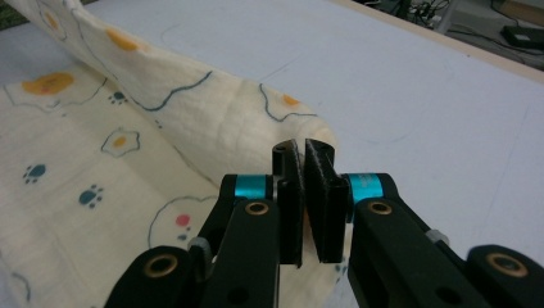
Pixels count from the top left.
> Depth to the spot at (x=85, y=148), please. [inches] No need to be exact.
8 inches
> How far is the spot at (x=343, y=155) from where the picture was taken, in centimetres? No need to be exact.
21 centimetres
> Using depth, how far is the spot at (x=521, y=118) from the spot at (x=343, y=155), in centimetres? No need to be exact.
18 centimetres
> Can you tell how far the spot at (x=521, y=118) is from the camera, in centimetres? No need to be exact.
25 centimetres
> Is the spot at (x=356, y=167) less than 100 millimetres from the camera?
no
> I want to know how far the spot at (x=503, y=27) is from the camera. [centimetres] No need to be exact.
172 centimetres
